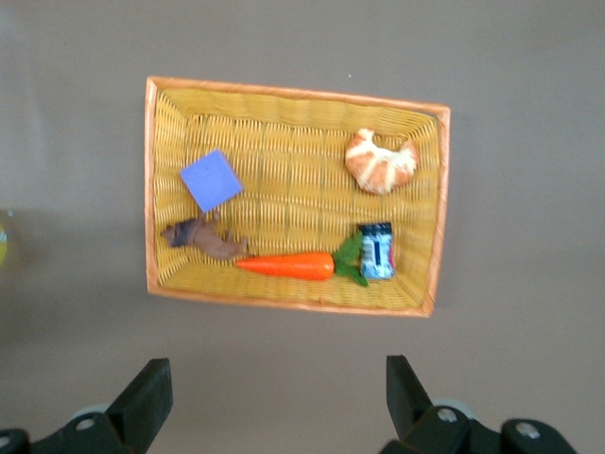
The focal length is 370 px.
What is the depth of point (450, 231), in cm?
55.6
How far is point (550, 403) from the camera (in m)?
0.59
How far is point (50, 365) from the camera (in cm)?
57.0
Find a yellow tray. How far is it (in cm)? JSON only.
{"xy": [285, 137], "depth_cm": 53.4}
